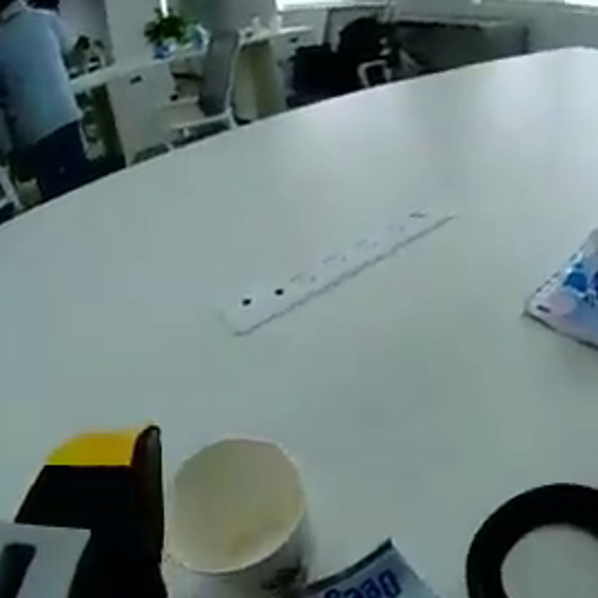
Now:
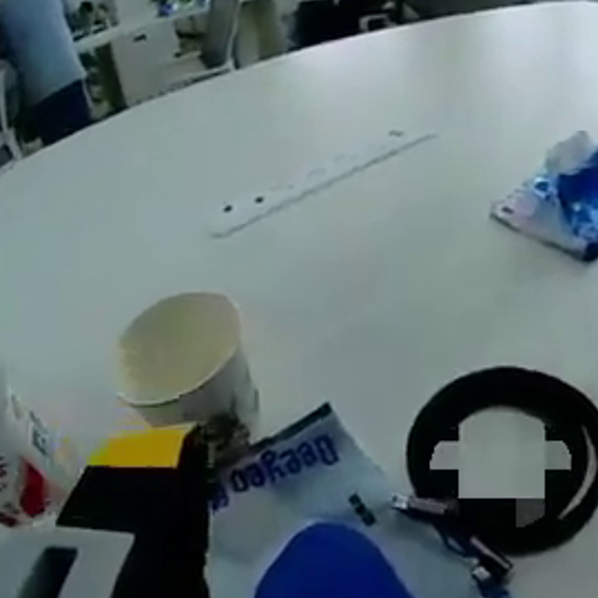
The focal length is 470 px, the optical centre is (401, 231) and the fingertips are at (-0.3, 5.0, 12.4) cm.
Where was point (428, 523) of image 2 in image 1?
out of view
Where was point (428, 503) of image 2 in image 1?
out of view
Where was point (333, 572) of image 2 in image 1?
out of view
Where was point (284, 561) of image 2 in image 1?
out of view
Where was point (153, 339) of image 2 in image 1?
[201, 491]
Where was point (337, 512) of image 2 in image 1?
out of view
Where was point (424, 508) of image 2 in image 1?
out of view
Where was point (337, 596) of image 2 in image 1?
out of view
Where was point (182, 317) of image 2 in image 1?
[234, 472]
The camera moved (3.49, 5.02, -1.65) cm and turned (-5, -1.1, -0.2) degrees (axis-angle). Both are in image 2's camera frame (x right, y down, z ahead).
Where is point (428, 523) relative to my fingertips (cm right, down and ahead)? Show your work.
In image 1: out of view, so can't triangulate
Estimated depth ≈ 18.8 cm
Right of the camera ≈ 1.3 cm
Down from the camera ≈ 13.6 cm
Offset = (right, down, depth) - fingertips = (1.3, 13.6, 18.8) - (-0.3, 5.0, 12.4) = (1.6, 8.6, 6.4) cm
Would closing now pinch that exact spot? no
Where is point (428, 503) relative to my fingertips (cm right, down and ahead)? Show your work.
In image 1: out of view, so can't triangulate
Estimated depth ≈ 18.9 cm
Right of the camera ≈ 1.3 cm
Down from the camera ≈ 12.5 cm
Offset = (right, down, depth) - fingertips = (1.3, 12.5, 18.9) - (-0.3, 5.0, 12.4) = (1.6, 7.5, 6.5) cm
Would closing now pinch that exact spot? no
